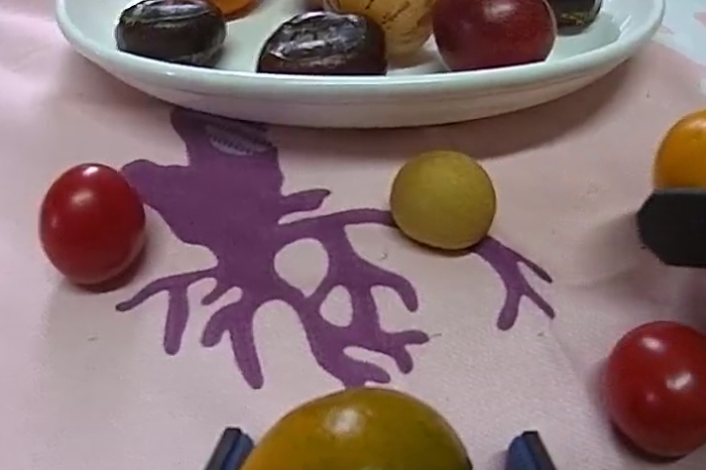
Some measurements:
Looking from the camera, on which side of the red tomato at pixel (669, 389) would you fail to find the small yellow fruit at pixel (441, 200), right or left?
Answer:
Right
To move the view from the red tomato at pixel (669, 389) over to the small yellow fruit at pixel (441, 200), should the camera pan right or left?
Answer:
Left
